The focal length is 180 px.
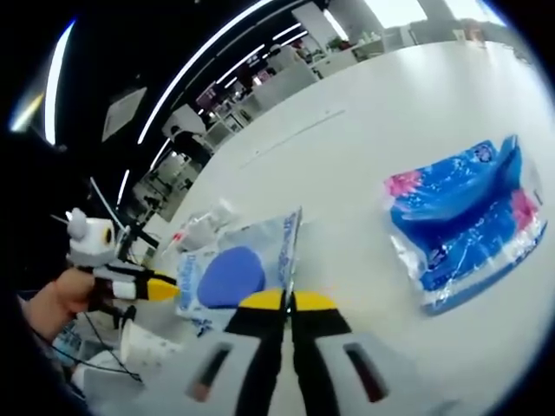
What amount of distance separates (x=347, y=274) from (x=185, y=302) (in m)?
0.221

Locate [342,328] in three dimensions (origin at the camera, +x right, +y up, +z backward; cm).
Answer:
(2.5, -5.2, -6.5)

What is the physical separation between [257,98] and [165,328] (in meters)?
1.368

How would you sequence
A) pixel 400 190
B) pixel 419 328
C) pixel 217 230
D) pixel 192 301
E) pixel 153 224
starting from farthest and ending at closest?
pixel 153 224 > pixel 217 230 > pixel 192 301 > pixel 400 190 > pixel 419 328

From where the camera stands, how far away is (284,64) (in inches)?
72.79

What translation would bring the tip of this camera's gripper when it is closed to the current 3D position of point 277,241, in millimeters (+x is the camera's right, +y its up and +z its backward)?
(-19, 25, -51)

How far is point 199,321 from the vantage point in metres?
0.171

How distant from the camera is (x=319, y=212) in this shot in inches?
7.21

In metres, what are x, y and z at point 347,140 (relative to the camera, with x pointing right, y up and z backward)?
(0.087, 0.099, -0.235)

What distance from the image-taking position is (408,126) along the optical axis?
173mm

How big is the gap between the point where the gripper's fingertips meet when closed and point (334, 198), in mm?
95

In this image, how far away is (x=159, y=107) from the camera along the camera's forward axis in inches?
131.15

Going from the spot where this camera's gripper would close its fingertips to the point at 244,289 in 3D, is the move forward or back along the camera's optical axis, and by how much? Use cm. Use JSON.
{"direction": "forward", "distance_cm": 3.3}

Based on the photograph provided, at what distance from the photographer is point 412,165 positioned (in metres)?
0.142

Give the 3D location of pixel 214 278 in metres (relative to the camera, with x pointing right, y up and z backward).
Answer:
(-0.087, -0.083, -0.198)

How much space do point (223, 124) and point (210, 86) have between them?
1165mm

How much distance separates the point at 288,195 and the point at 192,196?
0.544 m

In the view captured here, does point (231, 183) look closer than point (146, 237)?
Yes

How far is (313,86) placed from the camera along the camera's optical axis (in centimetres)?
67.6

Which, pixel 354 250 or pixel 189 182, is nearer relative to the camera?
pixel 354 250

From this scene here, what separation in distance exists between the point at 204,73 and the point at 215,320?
598.8cm

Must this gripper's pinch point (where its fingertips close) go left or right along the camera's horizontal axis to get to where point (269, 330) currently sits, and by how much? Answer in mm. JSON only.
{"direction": "left", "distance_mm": 18}

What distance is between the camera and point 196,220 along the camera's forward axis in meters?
0.256

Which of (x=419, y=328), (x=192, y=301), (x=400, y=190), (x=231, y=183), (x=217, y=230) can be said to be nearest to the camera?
(x=419, y=328)

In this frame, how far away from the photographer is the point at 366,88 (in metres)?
0.326

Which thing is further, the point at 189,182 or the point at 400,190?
the point at 189,182

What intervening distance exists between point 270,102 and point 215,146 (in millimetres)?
1894
